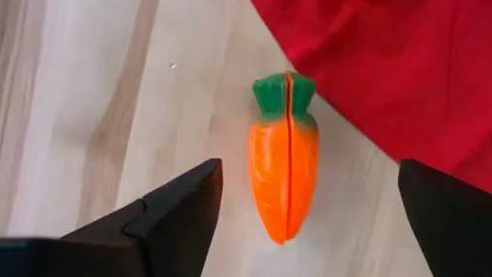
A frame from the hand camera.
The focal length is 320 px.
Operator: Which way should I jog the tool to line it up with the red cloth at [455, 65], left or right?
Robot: right
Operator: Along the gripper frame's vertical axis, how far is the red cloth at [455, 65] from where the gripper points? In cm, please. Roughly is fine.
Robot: up: 2 centimetres
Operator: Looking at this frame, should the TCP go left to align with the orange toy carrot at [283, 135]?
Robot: yes
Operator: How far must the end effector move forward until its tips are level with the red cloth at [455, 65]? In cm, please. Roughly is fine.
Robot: 10 centimetres
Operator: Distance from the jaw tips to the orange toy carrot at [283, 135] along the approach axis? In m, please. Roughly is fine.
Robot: 0.05 metres
